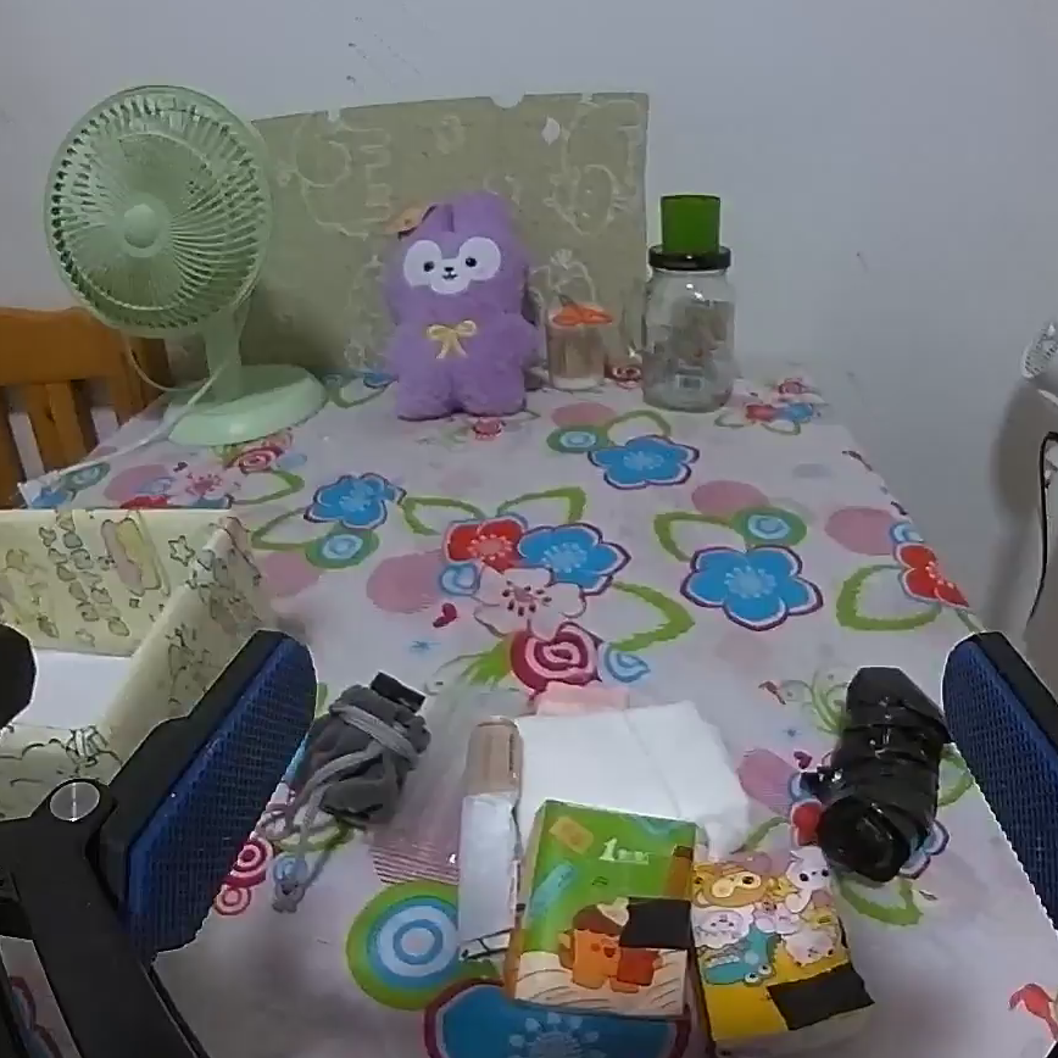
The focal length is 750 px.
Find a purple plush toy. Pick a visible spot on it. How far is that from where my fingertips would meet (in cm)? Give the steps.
Where the fingertips would meet: at (636, 630), depth ≈ 12.9 cm
Purple plush toy: at (463, 344), depth ≈ 64.4 cm
Forward = object depth - fingertip depth = 64.4 - 12.9 = 51.5 cm
Right of the fingertips ≈ -14.7 cm
Down from the fingertips ≈ -10.6 cm
Total distance = √(forward² + right² + down²) = √(51.5² + (-14.7)² + (-10.6)²) = 54.6 cm
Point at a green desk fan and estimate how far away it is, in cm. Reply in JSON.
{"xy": [159, 184], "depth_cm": 48.6}
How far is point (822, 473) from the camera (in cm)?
55.9
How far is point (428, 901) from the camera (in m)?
0.233
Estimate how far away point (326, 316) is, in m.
0.764
